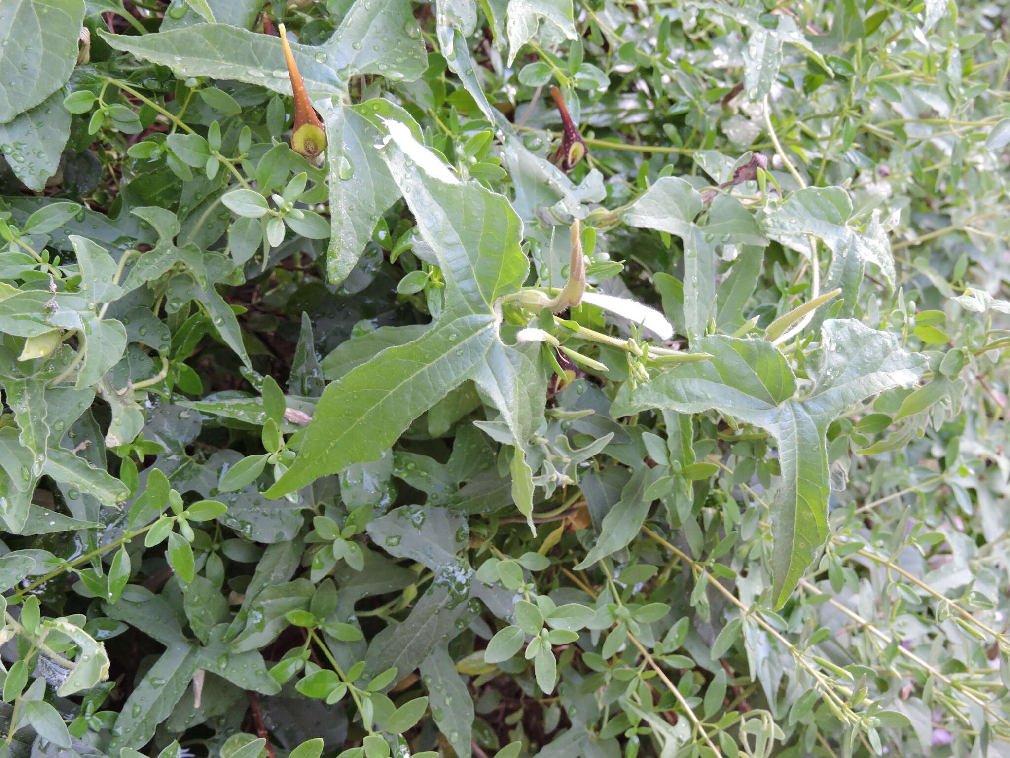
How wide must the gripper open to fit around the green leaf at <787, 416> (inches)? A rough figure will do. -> 3 inches
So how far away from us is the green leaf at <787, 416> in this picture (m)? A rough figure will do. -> 0.22 meters
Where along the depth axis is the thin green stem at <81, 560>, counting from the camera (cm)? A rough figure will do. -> 23 centimeters
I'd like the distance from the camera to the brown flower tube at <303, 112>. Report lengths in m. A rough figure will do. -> 0.22 meters
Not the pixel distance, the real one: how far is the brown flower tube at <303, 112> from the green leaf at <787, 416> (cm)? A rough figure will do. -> 14 centimeters
